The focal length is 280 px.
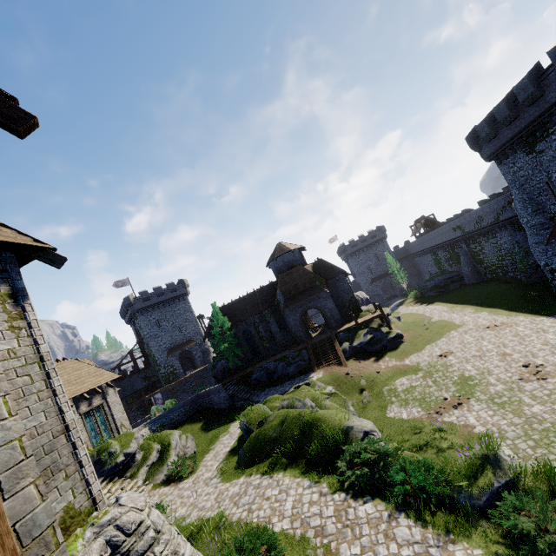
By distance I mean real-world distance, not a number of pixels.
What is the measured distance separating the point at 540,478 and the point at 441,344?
1906 cm

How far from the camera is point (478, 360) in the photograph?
19750mm

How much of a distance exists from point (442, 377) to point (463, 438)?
25.2 feet

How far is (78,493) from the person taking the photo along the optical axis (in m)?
5.27

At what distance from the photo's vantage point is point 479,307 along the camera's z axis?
30.7 meters

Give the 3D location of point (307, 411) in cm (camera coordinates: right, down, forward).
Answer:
(152, 697, 1454)

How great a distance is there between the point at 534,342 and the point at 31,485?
2545cm

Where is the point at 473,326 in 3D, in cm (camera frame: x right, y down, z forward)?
(1843, 454, 2616)

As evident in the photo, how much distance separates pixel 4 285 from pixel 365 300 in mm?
43351

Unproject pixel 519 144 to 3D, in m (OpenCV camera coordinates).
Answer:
(20.15, -11.15, 23.23)

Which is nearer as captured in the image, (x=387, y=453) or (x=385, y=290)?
(x=387, y=453)

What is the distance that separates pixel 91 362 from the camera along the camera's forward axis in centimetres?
2909

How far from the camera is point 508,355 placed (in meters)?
18.5

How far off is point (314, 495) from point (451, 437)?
784 cm

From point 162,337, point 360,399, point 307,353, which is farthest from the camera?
point 162,337

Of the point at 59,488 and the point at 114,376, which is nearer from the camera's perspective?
the point at 59,488

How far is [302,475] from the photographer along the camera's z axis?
37.5 feet

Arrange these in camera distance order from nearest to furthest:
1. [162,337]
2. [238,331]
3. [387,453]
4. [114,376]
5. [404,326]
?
[387,453] → [114,376] → [404,326] → [238,331] → [162,337]

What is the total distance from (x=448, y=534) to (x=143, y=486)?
1615 centimetres

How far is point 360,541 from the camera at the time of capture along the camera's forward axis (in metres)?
7.89

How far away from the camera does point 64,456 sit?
210 inches

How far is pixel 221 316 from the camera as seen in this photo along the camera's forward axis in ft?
121

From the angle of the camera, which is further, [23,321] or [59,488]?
[23,321]
